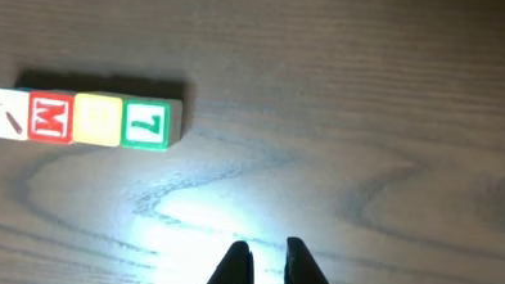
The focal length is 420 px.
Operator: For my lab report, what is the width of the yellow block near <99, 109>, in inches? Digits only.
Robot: 1.2
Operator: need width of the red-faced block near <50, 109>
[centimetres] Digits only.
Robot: 2.8
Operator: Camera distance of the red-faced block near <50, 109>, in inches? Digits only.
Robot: 10.2
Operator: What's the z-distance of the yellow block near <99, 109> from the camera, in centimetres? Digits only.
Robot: 25.6
